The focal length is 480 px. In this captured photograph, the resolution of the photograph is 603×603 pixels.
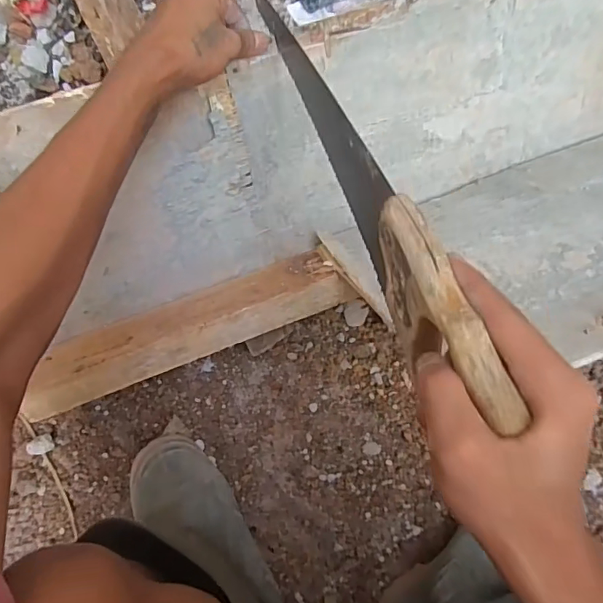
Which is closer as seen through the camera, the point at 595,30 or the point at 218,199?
the point at 218,199

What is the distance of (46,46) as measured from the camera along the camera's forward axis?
49.4cm

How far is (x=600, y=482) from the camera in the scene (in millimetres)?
659

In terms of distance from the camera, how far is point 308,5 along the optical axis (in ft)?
1.798

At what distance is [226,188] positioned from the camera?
0.449m

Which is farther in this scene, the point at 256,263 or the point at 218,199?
the point at 256,263

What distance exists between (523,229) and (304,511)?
0.394 metres

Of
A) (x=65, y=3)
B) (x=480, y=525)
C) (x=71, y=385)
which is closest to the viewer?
(x=480, y=525)

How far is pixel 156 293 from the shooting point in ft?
1.555

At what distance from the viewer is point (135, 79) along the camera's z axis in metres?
0.302

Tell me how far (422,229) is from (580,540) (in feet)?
0.520

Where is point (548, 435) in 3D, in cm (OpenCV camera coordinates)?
(10.1, 5.6, 22.2)

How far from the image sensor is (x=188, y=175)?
1.407 feet

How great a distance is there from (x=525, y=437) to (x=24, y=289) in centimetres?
25.1

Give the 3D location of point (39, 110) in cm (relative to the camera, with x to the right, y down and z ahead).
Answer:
(-21.2, -15.4, 35.8)

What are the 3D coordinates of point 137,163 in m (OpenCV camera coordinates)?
(-0.148, -0.123, 0.408)

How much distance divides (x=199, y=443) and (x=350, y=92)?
1.358 feet

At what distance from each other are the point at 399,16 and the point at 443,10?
0.148ft

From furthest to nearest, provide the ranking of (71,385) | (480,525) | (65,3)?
(65,3) > (71,385) > (480,525)

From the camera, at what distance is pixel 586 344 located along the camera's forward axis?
36.1 cm

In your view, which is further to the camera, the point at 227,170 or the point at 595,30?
the point at 595,30

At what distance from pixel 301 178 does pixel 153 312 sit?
0.200 m

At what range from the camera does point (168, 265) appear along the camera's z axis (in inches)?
18.36
